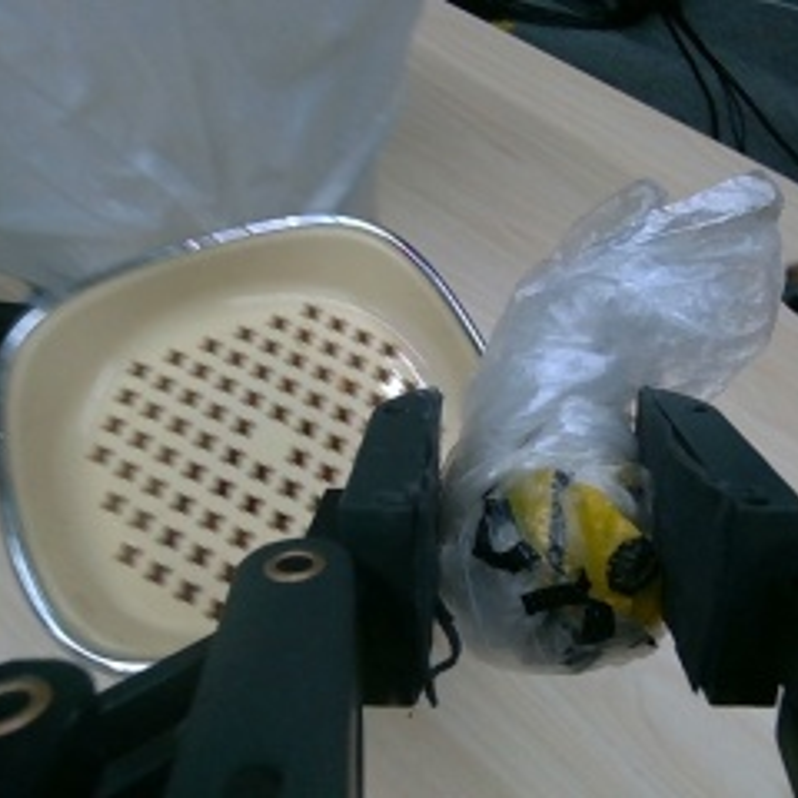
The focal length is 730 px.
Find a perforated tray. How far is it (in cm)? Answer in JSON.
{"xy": [194, 384], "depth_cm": 24.6}
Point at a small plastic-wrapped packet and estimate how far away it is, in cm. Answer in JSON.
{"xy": [643, 307], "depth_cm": 11.9}
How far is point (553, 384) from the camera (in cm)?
11.1
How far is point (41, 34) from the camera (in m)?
0.206
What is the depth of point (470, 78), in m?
0.521
